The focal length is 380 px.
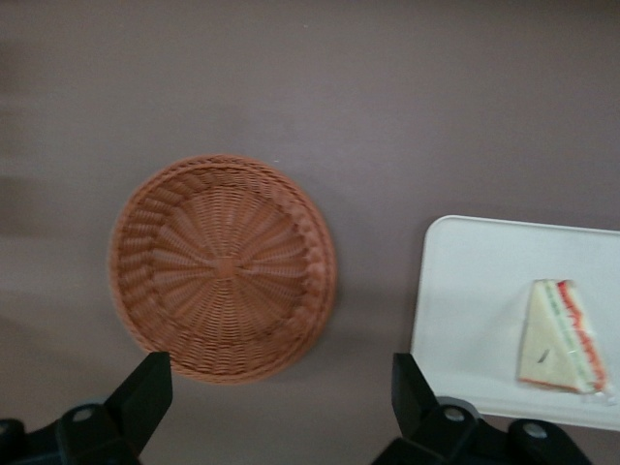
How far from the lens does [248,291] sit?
513 millimetres

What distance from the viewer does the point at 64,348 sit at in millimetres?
549

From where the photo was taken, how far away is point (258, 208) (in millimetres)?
503

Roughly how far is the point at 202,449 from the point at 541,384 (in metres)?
0.49

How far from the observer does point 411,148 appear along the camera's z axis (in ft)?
1.64

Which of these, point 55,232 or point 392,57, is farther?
point 55,232

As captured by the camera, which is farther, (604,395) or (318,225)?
(604,395)

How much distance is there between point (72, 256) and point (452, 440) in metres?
0.59

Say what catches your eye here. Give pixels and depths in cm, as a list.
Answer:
- sandwich [562,337]: 50.3 cm
- basket [224,266]: 51.1 cm
- tray [465,321]: 51.1 cm

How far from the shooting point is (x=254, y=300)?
0.51 metres

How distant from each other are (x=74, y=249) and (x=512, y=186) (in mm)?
617

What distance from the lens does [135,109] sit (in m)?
0.52

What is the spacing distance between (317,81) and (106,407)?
0.47 meters

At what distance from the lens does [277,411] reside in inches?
21.08

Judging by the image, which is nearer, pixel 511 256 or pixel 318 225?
pixel 318 225

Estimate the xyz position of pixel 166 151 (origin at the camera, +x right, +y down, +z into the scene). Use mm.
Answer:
(-204, -120, 520)

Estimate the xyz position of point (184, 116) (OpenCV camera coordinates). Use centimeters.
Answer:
(-17.6, -16.7, 51.6)

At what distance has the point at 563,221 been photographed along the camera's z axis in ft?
1.62
